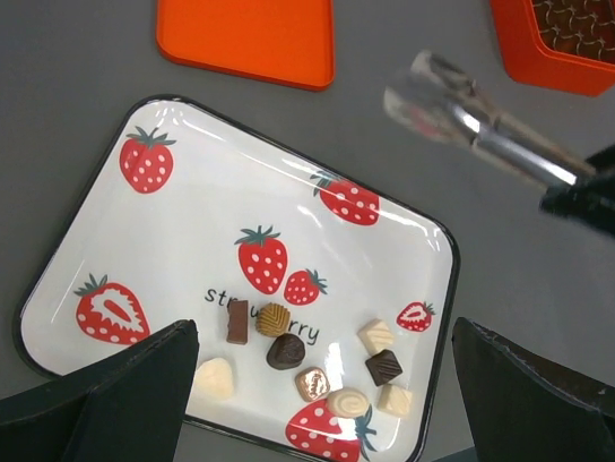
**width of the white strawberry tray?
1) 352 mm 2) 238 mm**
1

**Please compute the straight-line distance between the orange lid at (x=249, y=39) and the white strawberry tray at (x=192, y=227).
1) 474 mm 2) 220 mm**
2

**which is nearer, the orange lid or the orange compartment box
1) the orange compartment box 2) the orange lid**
2

